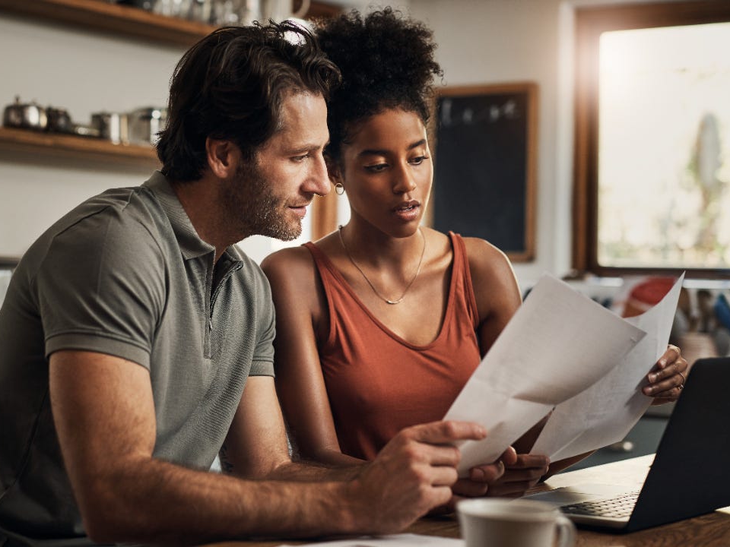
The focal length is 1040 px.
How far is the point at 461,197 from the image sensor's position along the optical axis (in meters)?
4.47

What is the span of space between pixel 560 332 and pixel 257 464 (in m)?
0.57

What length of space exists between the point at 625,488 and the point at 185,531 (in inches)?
24.8

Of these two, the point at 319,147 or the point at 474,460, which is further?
the point at 319,147

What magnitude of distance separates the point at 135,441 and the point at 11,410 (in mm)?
275

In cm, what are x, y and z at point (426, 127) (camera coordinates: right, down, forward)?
(11, -25, 178)

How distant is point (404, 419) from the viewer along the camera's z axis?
1639 millimetres

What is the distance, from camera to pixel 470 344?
172 centimetres

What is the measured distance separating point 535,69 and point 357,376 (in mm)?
2954

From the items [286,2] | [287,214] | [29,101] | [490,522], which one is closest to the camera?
[490,522]

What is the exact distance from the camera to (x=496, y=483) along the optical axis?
131cm

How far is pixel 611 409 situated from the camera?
1.27m

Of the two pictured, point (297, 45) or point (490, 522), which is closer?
point (490, 522)

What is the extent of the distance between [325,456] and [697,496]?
0.52 metres

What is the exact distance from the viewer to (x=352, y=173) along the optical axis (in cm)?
166

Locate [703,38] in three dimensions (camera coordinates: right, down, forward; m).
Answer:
(1.33, -0.93, 4.13)

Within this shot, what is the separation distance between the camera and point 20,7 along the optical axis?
3.09 m

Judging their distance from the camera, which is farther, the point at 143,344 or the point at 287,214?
the point at 287,214

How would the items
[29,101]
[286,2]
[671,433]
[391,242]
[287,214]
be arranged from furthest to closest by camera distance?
[286,2] > [29,101] > [391,242] > [287,214] > [671,433]

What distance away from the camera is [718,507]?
51.1 inches

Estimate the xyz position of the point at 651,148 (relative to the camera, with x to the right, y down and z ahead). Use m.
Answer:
(1.16, -0.51, 4.23)

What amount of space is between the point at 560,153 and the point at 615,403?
315cm

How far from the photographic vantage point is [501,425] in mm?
1120
